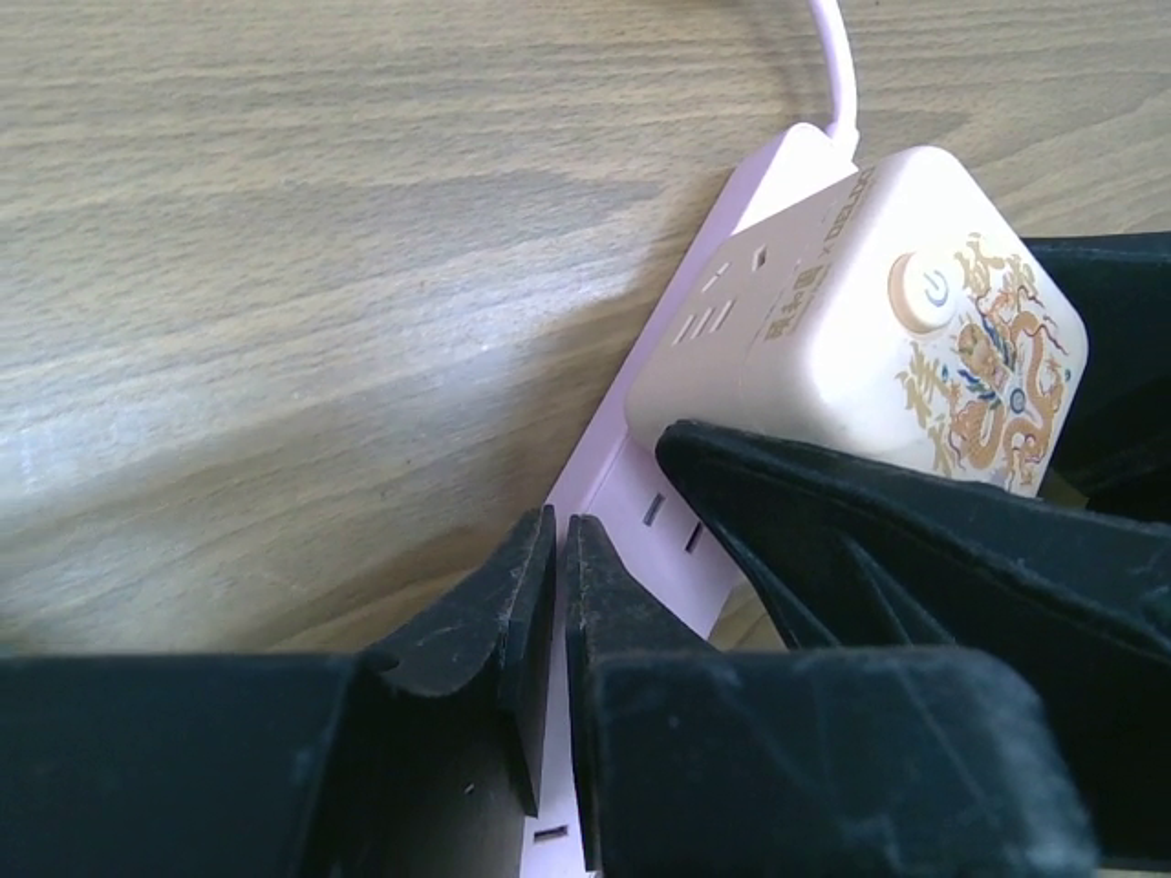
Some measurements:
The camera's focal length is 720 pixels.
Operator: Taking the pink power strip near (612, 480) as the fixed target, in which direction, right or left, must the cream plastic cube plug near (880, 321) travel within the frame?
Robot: Left
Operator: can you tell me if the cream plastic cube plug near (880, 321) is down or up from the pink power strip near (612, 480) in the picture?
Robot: Up
